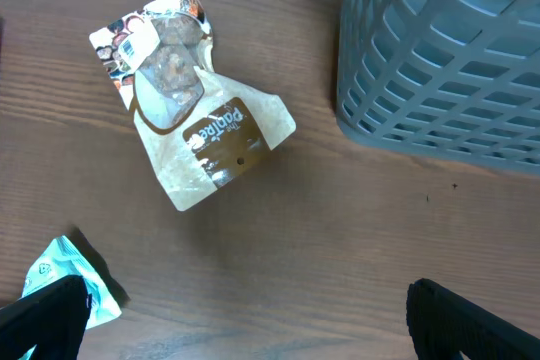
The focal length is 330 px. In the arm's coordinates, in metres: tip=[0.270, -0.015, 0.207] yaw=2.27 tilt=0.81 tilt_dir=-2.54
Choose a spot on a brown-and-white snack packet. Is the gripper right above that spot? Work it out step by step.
Brown-and-white snack packet: pixel (212, 124)
Where the gripper would land: (223, 297)
Error right in the picture ≈ -0.017 m
Error up in the picture ≈ 0.158 m
Picture right, in the arm's axes = (cos(yaw), sin(yaw)) = (cos(2.27), sin(2.27)) = (-0.644, 0.765)
Picture up, in the arm's axes = (-sin(yaw), cos(yaw)) = (-0.765, -0.644)
Move = error right × picture right + error up × picture up = -0.017 × (-0.644, 0.765) + 0.158 × (-0.765, -0.644) = (-0.110, -0.115) m
Target = tip + move = (0.270, -0.015) + (-0.110, -0.115) = (0.160, -0.130) m
Distance to move = √((-0.110)² + (-0.115)²) = 0.159 m
Lined up (within 0.02 m)? 0.159 ≥ 0.02, so no
